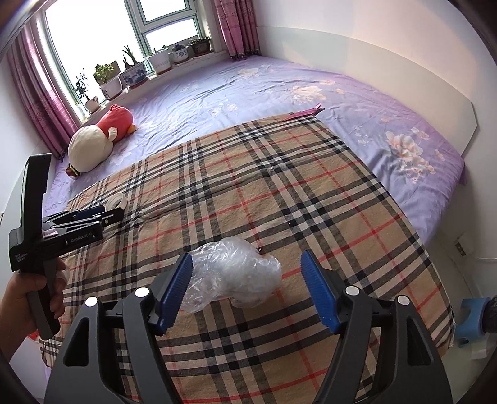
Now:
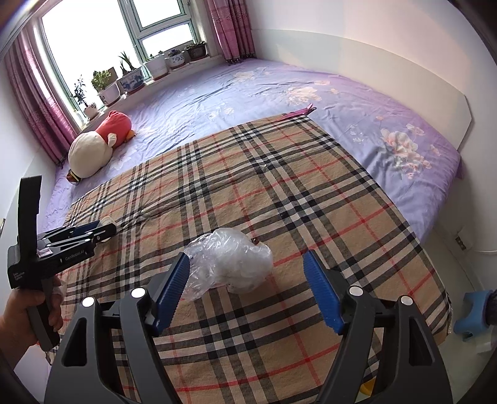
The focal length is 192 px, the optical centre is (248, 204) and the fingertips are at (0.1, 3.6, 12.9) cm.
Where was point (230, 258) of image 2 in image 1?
[237, 271]
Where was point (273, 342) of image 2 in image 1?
[277, 358]
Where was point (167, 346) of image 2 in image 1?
[166, 357]
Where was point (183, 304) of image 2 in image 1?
[182, 316]
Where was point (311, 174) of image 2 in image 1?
[320, 179]
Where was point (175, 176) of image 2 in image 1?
[175, 175]
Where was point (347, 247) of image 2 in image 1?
[357, 260]
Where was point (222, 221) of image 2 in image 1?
[226, 227]
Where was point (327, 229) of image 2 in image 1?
[337, 240]
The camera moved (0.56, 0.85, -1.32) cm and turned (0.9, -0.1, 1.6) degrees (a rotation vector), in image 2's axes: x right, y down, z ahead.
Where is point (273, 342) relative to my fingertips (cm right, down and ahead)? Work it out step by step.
Same point in image 1: (277, 358)
Lens distortion: too large to triangulate
Depth by eye: about 11.4 cm
Right of the camera: about 1.9 cm
Down from the camera: about 10.2 cm
From the fingertips = (right, down, depth) - fingertips = (1.9, 10.2, 11.4) - (0.1, 3.6, 12.9) = (1.8, 6.6, -1.5) cm
Between the fingers? no
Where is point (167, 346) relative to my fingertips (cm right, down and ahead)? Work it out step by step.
Same point in image 1: (166, 357)
Lens distortion: too large to triangulate
Depth by eye: about 12.2 cm
Right of the camera: about -7.0 cm
Down from the camera: about 12.4 cm
From the fingertips = (right, down, depth) - fingertips = (-7.0, 12.4, 12.2) - (0.1, 3.6, 12.9) = (-7.1, 8.8, -0.7) cm
Between the fingers? no
